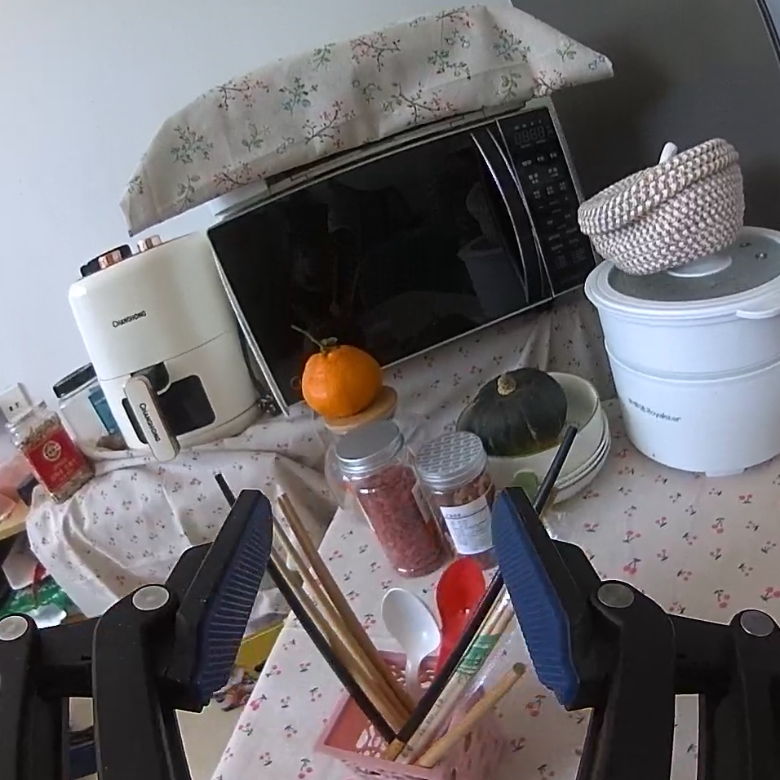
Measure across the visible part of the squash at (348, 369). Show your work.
Actual span ≈ 8.0 cm
Endpoints: (301, 374), (379, 367)
Span in the image = √((379 − 301)² + (374 − 367)²) = 78 px
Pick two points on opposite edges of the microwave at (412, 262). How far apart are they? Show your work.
Actual span ≈ 25.6 cm
Endpoints: (369, 145), (443, 343)
Span in the image = √((443 − 369)² + (343 − 145)²) = 211 px
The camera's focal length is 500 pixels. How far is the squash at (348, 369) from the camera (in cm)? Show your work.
Distance = focal length × actual span / span in the image = 500 × 8.0 / 78 = 51.3 cm
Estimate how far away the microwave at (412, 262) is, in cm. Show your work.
Distance = focal length × actual span / span in the image = 500 × 25.6 / 211 = 60.7 cm
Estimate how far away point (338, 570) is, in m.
0.492
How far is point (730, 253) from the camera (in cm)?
38.8
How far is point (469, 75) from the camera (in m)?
0.495
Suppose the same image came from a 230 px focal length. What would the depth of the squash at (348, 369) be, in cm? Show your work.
Distance = focal length × actual span / span in the image = 230 × 8.0 / 78 = 23.6 cm
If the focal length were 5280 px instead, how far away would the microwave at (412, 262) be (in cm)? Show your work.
Distance = focal length × actual span / span in the image = 5280 × 25.6 / 211 = 640.6 cm
